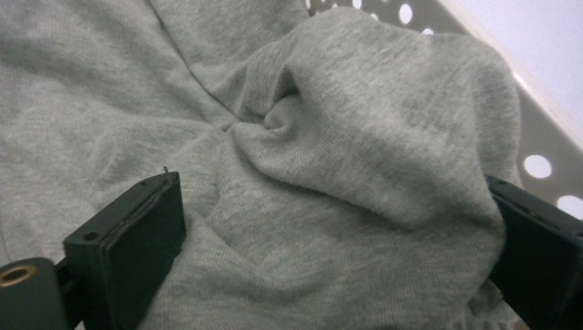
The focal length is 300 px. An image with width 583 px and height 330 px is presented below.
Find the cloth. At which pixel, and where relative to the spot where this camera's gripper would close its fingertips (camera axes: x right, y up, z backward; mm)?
(344,171), offset (4, 5, 34)

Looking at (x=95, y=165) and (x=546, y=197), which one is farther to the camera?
(x=95, y=165)

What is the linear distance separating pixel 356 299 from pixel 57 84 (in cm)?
18.2

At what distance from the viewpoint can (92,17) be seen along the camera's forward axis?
0.537 ft

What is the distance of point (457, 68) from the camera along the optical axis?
0.078 meters

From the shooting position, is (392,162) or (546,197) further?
(546,197)

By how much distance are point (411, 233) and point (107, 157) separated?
0.126 meters

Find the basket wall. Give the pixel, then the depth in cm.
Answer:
(542,138), 9.0 cm

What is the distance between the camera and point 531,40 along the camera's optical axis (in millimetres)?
208

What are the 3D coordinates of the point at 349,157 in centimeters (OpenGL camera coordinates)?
(1.5, 0.2, -7.7)

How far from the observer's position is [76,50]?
15.6 cm

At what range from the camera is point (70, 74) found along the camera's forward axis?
0.518 ft

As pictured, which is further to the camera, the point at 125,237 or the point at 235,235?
the point at 235,235

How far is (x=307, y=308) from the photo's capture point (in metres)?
0.088

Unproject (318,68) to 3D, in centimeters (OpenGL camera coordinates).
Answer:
(0.8, 2.7, -8.4)

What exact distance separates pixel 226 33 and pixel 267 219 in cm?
12.1

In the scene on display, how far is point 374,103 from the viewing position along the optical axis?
3.01 inches

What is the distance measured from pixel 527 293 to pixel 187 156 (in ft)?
0.413

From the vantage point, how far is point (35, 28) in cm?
15.1
